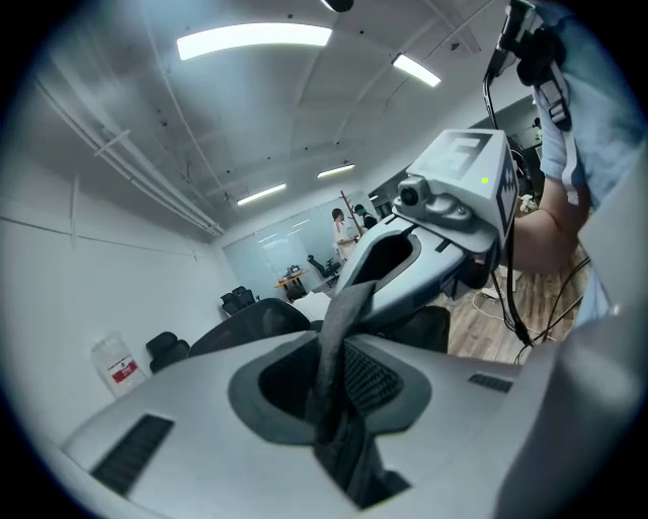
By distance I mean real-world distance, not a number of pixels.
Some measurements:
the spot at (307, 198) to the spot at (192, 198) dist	3.01 metres
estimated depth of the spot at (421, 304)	0.09 metres
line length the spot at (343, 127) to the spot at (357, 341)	4.48 metres
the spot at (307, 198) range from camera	4.43 metres
